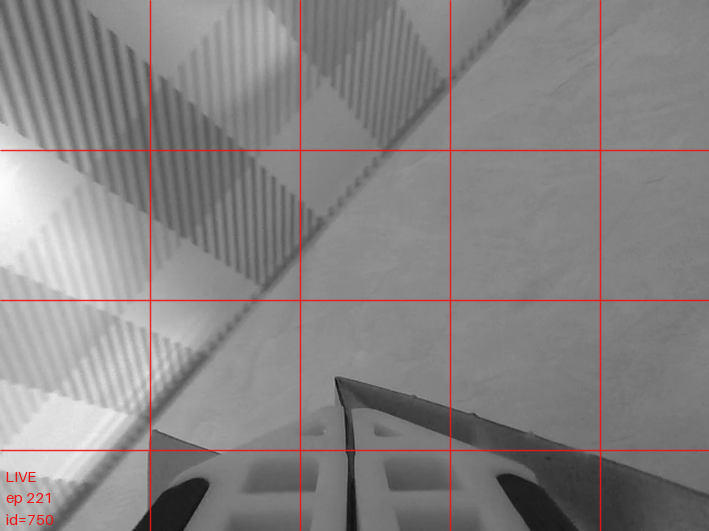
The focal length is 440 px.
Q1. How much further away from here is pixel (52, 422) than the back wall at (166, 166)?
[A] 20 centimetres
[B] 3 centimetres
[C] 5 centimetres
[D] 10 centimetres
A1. C

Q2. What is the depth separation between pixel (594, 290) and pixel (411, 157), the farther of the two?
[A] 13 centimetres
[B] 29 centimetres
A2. A

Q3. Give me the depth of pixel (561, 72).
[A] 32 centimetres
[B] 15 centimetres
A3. A

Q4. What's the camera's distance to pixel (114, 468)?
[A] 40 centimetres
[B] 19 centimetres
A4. A

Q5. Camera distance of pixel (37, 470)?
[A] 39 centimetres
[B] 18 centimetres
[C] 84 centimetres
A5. A

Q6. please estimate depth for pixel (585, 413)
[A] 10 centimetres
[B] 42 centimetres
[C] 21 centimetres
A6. C

